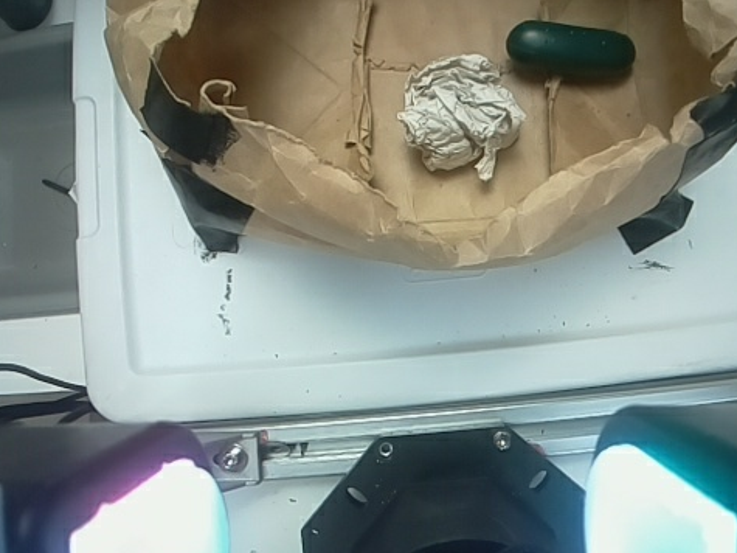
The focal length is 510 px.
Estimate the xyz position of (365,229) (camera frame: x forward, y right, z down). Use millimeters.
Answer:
(160, -1, -15)

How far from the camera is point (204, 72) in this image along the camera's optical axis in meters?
0.29

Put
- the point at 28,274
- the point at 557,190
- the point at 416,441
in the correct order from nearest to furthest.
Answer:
1. the point at 557,190
2. the point at 416,441
3. the point at 28,274

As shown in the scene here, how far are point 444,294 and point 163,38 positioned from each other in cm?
17.9

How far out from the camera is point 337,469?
0.907ft

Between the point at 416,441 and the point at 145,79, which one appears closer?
the point at 145,79

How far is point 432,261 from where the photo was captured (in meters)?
0.16

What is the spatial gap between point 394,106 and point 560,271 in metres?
0.13

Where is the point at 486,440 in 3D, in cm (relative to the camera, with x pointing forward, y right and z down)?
(26.2, 6.1, 8.5)

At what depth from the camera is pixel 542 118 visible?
282mm

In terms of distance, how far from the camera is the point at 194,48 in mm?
286

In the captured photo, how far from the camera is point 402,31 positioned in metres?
0.29

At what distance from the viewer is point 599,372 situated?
26.8cm

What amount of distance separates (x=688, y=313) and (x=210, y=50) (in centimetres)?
30.4

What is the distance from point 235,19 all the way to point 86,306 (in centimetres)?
18.4

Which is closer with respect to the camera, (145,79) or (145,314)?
(145,79)

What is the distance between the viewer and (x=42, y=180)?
34.7 cm
